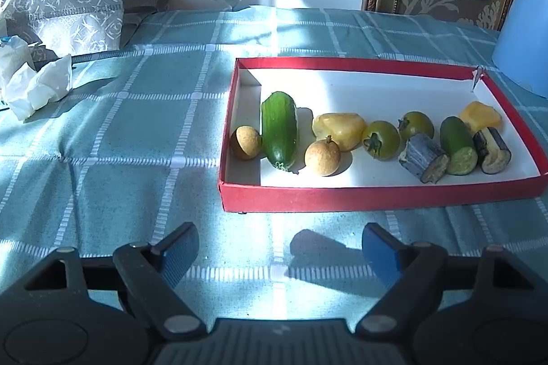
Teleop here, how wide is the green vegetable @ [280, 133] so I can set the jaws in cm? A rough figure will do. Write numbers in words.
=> three centimetres
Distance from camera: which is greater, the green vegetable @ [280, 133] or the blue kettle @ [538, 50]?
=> the blue kettle
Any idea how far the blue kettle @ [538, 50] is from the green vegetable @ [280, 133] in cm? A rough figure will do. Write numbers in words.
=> forty-four centimetres
